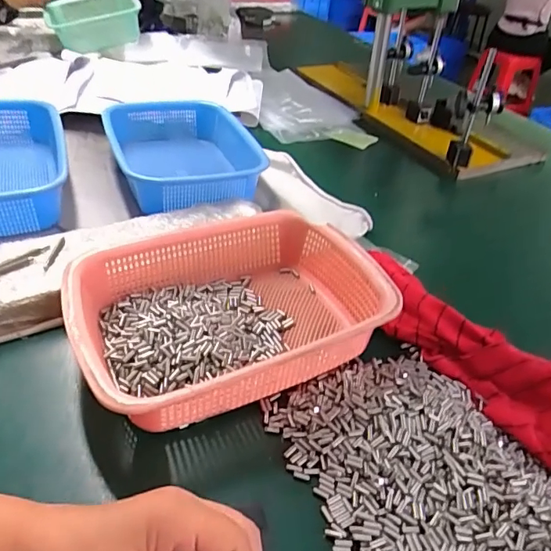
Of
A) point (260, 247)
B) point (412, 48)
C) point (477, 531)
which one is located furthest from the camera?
point (412, 48)

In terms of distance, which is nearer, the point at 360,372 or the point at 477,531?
the point at 477,531

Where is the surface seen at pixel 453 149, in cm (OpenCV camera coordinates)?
(31.7, -22.5, 86.7)

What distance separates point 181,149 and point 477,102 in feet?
1.665

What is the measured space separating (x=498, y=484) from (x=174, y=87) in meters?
1.052

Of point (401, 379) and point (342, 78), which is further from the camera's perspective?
point (342, 78)

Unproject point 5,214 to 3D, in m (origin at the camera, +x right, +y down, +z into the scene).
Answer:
(-0.319, -0.072, 0.585)

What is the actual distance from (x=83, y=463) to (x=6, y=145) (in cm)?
57.3

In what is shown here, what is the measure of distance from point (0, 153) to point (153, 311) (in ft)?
1.498

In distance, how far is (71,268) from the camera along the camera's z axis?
0.474 m

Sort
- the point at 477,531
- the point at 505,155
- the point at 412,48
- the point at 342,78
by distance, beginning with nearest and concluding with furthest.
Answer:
the point at 477,531 < the point at 505,155 < the point at 412,48 < the point at 342,78

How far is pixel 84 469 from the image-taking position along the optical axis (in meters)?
0.399

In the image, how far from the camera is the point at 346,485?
396 millimetres

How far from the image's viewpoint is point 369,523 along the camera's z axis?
37.2 centimetres

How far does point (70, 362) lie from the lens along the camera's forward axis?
0.481 m

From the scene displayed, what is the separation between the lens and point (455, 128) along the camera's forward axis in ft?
3.311

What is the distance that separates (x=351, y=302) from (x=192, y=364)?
18.8cm

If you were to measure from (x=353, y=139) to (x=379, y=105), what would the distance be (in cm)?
16.3

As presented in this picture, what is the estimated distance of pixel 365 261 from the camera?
51.5cm

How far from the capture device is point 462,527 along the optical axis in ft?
1.211

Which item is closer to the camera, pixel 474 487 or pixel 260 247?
pixel 474 487

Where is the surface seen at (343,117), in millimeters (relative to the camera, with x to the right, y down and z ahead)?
(146, -338, 1045)

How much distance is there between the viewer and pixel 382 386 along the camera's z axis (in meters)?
0.464
